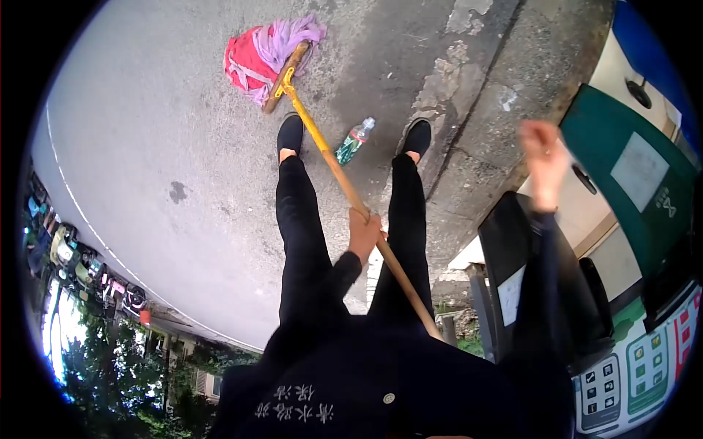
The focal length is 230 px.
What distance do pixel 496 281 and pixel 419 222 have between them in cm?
63.4

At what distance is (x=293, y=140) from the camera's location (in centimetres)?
80.9

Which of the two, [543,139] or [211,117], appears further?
[211,117]

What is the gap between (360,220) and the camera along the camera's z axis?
1.573ft

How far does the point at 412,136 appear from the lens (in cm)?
81.5

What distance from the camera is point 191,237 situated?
1406mm

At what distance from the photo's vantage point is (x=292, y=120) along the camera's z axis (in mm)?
770

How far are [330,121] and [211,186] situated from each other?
77.5 cm

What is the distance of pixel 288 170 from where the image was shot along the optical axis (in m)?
0.767

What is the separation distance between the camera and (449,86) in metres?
0.677

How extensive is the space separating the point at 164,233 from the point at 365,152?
1.865m

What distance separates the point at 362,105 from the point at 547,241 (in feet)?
2.465

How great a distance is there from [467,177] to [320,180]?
66.8 cm

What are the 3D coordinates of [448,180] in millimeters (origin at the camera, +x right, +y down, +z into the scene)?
(371, -223, 965)

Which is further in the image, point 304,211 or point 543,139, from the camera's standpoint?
point 304,211

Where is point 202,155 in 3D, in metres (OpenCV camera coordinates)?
(-0.817, -0.368, 0.851)

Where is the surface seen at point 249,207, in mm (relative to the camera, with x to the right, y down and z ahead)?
(-663, -123, 1142)

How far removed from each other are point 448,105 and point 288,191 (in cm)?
67.5

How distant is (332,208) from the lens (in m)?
1.155

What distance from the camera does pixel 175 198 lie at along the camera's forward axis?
1063mm
